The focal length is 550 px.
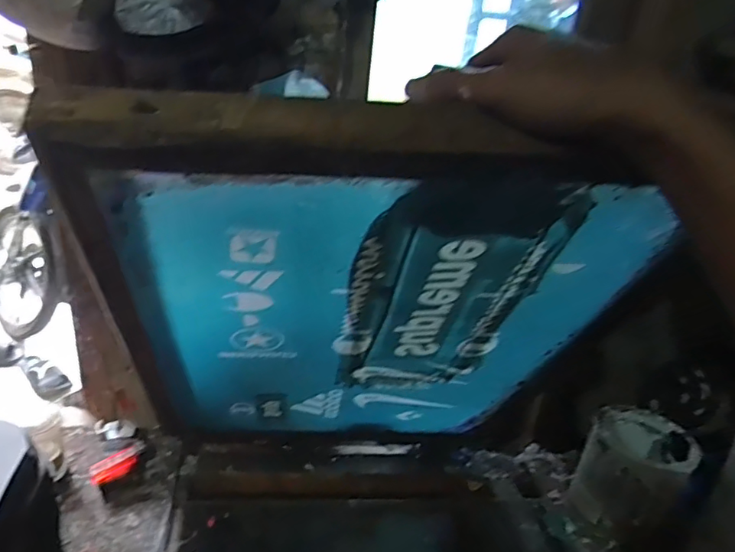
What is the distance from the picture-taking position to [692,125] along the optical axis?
27.6 centimetres

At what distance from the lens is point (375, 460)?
77.7 cm

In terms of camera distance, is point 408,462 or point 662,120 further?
point 408,462

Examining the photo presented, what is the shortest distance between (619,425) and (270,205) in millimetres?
582

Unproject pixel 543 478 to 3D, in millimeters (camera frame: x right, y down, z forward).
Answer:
(234, 275, 784)

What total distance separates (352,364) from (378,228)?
215mm

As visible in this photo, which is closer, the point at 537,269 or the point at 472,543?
the point at 537,269

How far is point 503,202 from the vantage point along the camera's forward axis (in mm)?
357

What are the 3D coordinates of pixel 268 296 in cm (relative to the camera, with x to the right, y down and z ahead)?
(-7.9, 1.6, 42.4)

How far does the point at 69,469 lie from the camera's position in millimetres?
688

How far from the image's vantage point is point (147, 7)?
1.522ft

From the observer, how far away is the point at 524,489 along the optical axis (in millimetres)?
769

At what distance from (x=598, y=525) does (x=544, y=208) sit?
1.630ft

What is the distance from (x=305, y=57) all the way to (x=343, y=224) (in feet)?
1.264

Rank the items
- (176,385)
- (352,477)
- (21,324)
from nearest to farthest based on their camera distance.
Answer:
(176,385), (352,477), (21,324)

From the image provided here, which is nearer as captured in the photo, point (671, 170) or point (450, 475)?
point (671, 170)

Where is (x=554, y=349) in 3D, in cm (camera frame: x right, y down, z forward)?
(17.0, 6.8, 53.5)

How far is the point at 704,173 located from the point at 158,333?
40.6 centimetres

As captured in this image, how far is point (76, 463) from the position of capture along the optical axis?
2.291ft

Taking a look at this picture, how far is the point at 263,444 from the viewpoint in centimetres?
76.3

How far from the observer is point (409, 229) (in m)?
0.369

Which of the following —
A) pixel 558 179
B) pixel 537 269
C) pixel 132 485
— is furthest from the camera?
pixel 132 485

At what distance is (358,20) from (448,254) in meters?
0.445
